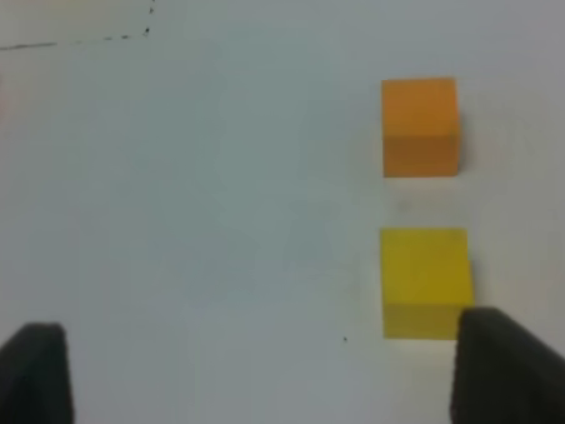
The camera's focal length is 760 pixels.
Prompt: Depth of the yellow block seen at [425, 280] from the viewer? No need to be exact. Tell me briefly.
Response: Looks like 353 mm.

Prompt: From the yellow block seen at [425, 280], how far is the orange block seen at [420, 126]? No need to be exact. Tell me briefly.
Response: They're about 93 mm apart.

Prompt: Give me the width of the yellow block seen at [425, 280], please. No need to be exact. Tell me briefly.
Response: Approximately 41 mm.

